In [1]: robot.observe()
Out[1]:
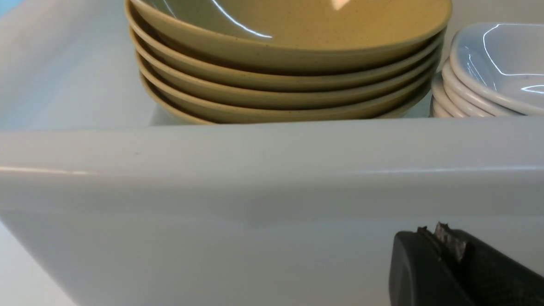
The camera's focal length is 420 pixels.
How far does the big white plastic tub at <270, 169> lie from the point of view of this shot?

5.1 in

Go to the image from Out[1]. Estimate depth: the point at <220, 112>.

9.9 in

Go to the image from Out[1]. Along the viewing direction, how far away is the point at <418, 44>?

9.3 in

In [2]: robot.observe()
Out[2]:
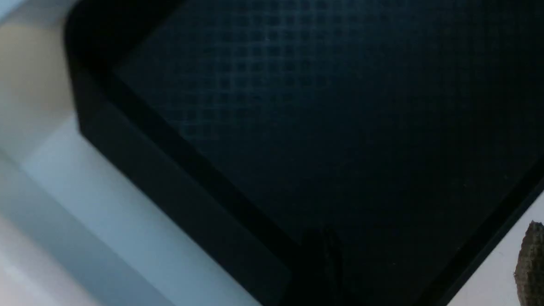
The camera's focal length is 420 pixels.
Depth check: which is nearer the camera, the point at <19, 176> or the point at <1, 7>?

the point at <1, 7>

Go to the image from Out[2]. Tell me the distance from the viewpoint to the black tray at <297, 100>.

10.5 in

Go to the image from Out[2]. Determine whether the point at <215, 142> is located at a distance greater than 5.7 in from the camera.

yes

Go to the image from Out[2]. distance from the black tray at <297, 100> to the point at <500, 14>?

5.8 in

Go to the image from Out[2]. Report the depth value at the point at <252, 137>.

10.4 in

